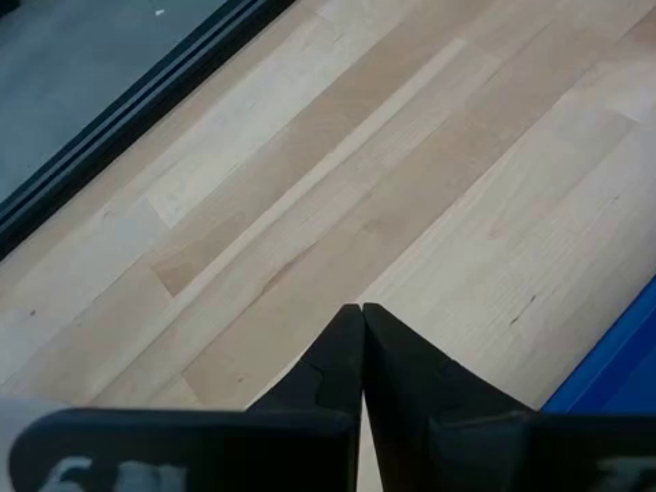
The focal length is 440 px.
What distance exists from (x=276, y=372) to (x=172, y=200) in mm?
164

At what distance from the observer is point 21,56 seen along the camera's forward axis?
7.146ft

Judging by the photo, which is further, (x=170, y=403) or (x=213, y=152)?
(x=213, y=152)

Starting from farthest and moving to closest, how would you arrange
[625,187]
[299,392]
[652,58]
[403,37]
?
[403,37] → [652,58] → [625,187] → [299,392]

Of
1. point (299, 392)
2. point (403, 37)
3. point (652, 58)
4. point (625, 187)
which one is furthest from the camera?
point (403, 37)

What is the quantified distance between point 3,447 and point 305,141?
27.0cm

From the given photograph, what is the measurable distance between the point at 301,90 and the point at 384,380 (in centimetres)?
32.6

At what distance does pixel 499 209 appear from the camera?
11.15 inches

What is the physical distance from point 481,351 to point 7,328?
0.34 meters

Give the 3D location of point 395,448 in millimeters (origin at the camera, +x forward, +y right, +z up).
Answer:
(73, 11, -34)

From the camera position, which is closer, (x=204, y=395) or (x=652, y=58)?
(x=204, y=395)

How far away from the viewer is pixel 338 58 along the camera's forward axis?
371 mm

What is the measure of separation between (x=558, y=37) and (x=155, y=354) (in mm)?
368

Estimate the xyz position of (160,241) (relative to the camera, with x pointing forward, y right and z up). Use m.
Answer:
(0.333, -0.128, 0.004)

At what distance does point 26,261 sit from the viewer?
0.35 metres

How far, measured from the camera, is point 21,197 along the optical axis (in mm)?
365

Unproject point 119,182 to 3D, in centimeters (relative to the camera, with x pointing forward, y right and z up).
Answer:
(36.7, -17.6, 5.3)

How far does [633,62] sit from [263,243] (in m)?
0.28

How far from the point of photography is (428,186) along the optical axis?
0.30 m

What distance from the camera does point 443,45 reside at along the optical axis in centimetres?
35.1

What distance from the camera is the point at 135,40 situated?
6.633 ft

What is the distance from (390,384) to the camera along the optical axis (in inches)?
2.89

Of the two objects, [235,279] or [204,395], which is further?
[235,279]
